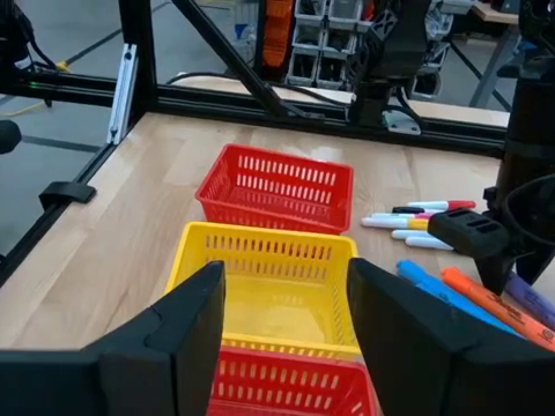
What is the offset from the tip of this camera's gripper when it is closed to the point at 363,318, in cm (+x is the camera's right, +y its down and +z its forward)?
(1.9, 0.8, -1.5)

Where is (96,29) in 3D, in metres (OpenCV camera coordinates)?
(-1.691, -1.669, 3.353)

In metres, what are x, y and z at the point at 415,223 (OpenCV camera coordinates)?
(0.155, 0.018, 0.435)

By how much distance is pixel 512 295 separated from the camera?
1.231 feet

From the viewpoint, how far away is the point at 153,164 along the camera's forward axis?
1.615 ft

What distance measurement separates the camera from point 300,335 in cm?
32.1

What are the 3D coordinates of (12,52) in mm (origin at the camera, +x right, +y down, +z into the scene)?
(-431, -253, 571)

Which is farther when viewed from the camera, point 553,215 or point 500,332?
point 553,215

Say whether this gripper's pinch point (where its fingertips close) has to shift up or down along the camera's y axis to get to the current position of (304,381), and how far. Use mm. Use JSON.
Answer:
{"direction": "down", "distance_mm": 100}

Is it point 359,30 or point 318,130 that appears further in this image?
point 359,30

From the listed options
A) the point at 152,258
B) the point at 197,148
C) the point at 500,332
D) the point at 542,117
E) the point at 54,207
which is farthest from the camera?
the point at 197,148

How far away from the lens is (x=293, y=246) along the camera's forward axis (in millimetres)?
342

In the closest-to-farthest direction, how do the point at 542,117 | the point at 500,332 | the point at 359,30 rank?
1. the point at 500,332
2. the point at 542,117
3. the point at 359,30

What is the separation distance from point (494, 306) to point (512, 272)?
61mm

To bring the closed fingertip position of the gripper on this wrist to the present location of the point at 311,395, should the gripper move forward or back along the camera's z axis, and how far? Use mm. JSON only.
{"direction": "forward", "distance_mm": 155}

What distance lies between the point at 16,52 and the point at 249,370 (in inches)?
25.15

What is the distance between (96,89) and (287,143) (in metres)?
0.343

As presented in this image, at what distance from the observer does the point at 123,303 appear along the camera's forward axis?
1.064 ft

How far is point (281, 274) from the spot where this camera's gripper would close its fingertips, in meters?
0.254

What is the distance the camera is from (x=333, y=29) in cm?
208.0

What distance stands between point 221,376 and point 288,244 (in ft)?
0.422

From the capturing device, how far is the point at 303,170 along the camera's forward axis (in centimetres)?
44.4

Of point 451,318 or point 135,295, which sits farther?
point 135,295

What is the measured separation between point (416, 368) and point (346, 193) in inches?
13.31

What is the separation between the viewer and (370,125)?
59.7 cm

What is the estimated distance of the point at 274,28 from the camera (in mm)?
2467

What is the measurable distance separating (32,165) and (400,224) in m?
1.928
